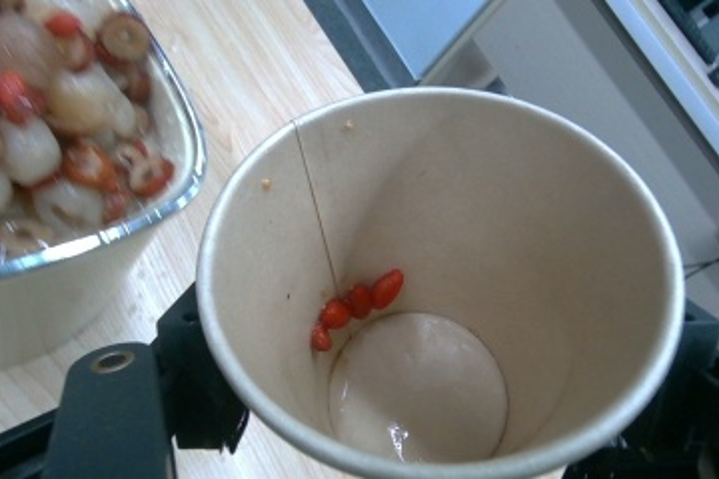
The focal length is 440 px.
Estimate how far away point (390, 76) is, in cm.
159.7
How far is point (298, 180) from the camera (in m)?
0.093
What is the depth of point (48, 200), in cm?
14.0
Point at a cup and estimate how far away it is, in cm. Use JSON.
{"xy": [440, 274], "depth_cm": 13.8}
